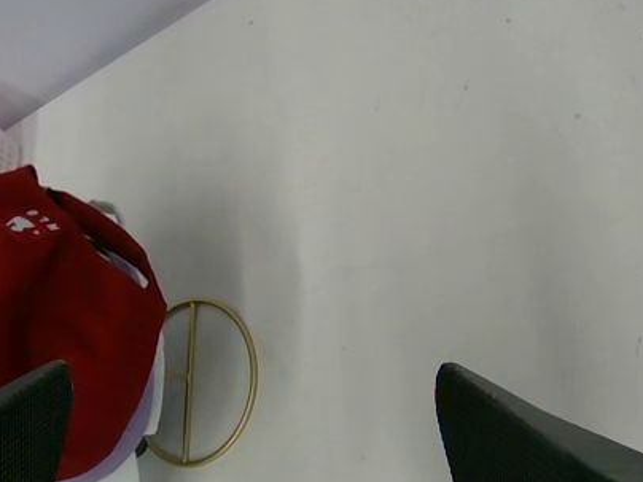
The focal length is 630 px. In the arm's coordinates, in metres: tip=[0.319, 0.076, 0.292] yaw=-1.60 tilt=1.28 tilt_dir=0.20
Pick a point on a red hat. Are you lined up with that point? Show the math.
Red hat: pixel (7, 290)
Where the gripper would land if lowered straight down: (555, 441)
Offset right in the picture ≈ -0.188 m
Offset up in the picture ≈ 0.070 m
Picture right, in the arm's axes = (cos(yaw), sin(yaw)) = (cos(-1.60), sin(-1.60)) = (-0.029, -1.000)
Picture up, in the arm's axes = (-sin(yaw), cos(yaw)) = (1.000, -0.029)
Move = offset right * picture right + offset up * picture up = -0.188 * (-0.029, -1.000) + 0.070 * (1.000, -0.029) = (0.075, 0.186) m
Target = tip + move = (0.319, 0.076) + (0.075, 0.186) = (0.394, 0.262) m
Distance to move = sqrt(0.075^2 + 0.186^2) = 0.201 m
Lined up (within 0.02 m)? 0.201 >= 0.02, so no
